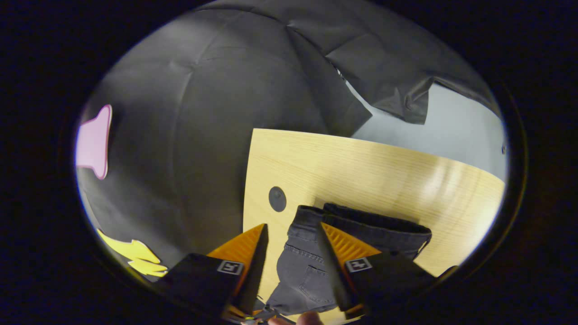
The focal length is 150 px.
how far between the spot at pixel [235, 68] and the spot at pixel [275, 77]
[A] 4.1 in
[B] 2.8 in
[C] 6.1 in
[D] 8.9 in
[A]

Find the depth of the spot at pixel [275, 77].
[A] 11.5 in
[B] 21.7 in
[A]

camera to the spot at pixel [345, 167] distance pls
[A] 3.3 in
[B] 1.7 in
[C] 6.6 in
[C]

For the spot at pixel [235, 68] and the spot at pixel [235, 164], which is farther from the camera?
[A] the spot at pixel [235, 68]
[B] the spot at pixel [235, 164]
[B]

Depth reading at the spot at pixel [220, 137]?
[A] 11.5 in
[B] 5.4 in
[A]

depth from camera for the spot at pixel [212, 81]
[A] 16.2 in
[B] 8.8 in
[B]

